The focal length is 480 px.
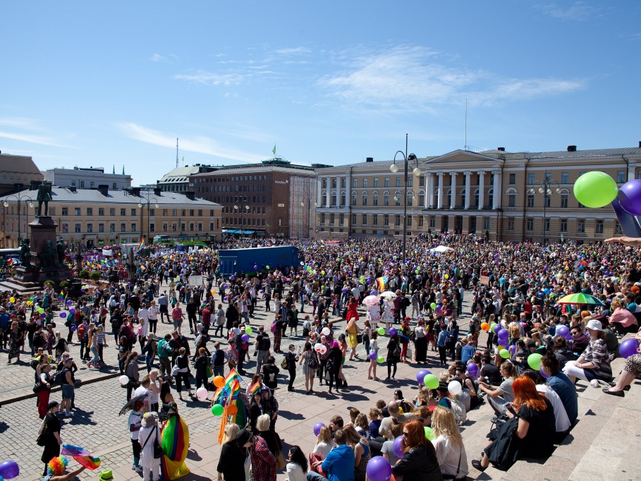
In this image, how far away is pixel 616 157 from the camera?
57846 millimetres

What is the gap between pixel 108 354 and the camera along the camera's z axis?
15822 millimetres

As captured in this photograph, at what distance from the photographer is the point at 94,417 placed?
35.1 feet

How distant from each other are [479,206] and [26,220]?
6056cm

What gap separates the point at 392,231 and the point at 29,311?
62.2 meters

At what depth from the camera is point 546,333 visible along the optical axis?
11.8 meters

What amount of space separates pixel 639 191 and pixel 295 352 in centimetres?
1113

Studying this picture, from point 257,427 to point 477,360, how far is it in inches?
224

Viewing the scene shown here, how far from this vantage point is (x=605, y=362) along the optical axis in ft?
27.7

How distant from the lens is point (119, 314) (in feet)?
55.6

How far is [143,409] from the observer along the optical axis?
27.4 feet

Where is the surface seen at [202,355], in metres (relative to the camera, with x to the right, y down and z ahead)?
(-2.84, 2.79, 11.67)

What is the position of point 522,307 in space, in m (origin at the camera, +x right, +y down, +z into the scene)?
(8.07, 2.67, 19.03)

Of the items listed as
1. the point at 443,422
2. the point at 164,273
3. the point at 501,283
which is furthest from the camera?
the point at 164,273

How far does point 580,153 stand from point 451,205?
18.0 m

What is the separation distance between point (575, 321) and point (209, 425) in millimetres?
8943

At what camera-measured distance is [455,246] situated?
45.5 meters

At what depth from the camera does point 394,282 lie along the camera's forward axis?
24.4 meters

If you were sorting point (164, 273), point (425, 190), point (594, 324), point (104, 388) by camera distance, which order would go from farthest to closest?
point (425, 190) > point (164, 273) > point (104, 388) > point (594, 324)

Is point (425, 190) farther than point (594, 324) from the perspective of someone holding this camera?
Yes

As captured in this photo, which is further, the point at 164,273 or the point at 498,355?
the point at 164,273

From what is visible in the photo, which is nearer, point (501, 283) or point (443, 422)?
point (443, 422)

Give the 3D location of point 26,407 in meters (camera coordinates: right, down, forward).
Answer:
(-6.88, 3.91, 11.38)
